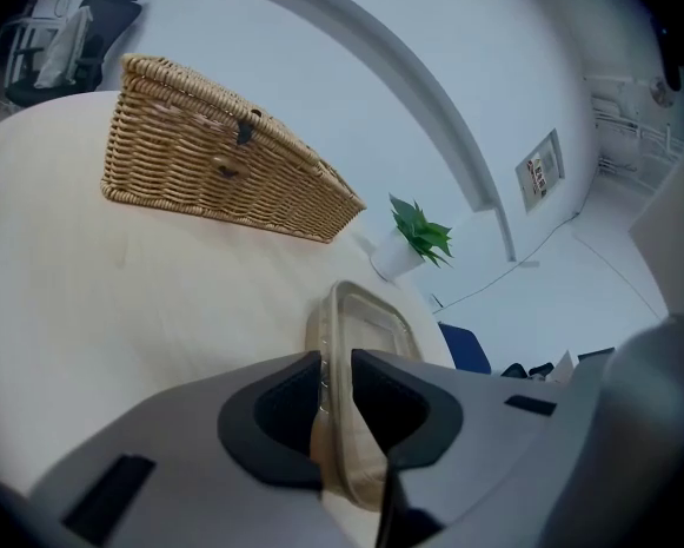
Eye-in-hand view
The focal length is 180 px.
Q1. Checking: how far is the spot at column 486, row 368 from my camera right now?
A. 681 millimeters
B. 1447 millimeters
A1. A.

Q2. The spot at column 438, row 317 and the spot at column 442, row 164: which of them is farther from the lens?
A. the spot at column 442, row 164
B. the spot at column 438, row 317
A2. B.

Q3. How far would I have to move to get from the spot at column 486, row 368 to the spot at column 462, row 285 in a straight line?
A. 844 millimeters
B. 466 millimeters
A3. A.

